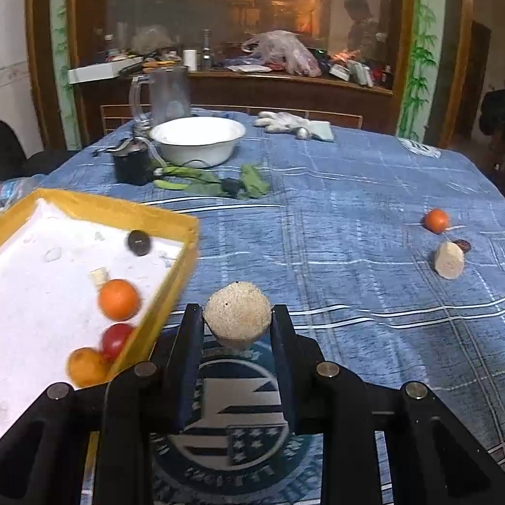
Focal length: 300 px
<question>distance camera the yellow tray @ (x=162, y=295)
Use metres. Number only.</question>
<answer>0.214</answer>
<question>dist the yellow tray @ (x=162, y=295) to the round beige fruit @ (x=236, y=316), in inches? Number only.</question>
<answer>4.5</answer>
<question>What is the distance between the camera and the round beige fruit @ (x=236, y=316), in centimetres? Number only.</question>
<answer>11.6</answer>
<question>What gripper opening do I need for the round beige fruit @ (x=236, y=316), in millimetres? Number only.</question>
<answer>26</answer>
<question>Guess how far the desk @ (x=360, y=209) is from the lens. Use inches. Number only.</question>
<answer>14.8</answer>
